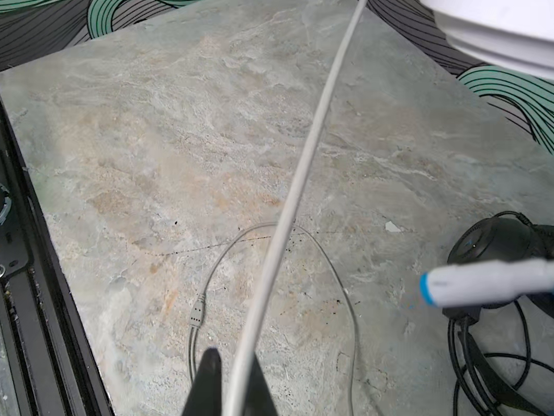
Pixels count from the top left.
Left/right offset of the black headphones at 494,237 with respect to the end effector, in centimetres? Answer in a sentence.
I need to move sideways to line up with the black headphones at 494,237, and the move is 29.6 centimetres right.
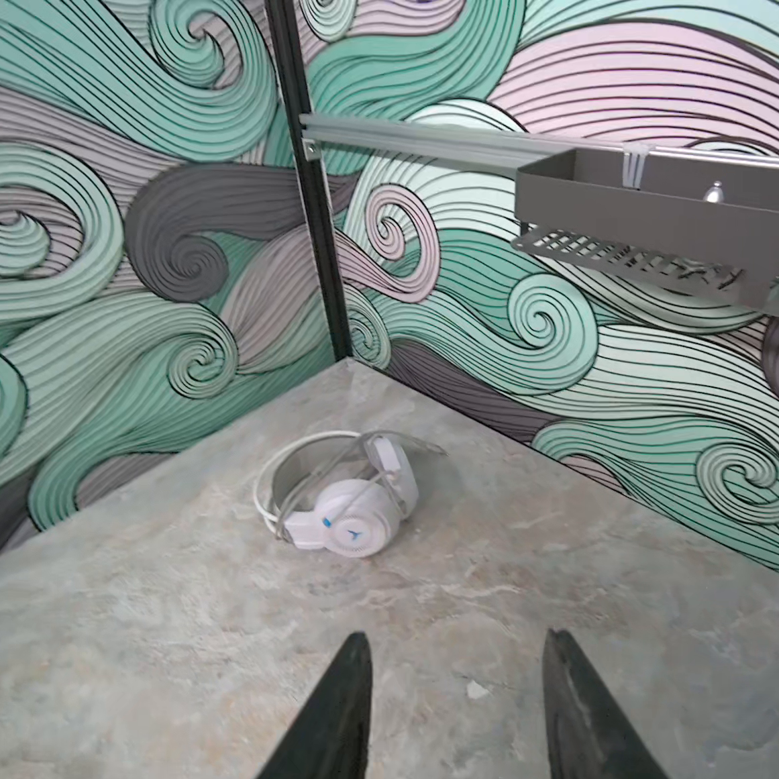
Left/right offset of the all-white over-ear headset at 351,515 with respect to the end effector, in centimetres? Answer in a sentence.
I need to move sideways to line up with the all-white over-ear headset at 351,515, and the move is 11.2 centimetres left.
